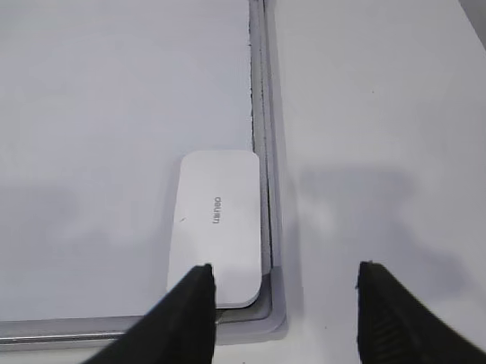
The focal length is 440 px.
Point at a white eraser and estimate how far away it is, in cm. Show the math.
Location: (216, 230)
Edge pixels: (172, 229), (260, 229)
Size in the image = 260 - 172 = 88 px
Real size ≈ 5.9 cm
Distance from the camera = focal length · real size / size in the image = 440 · 5.9 / 88 = 29.5 cm
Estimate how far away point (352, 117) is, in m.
0.43
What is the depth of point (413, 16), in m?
0.53
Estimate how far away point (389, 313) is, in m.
0.09
